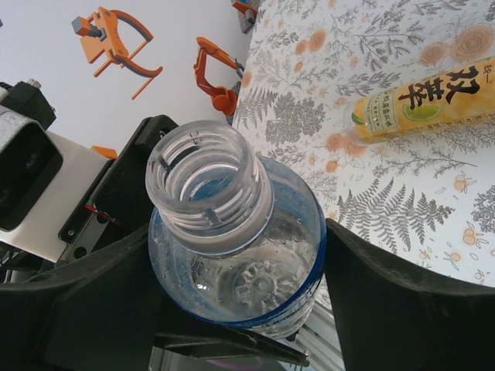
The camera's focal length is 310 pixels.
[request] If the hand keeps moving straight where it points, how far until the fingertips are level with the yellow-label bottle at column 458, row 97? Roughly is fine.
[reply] around 177 mm
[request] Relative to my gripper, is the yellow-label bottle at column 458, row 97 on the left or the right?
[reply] right
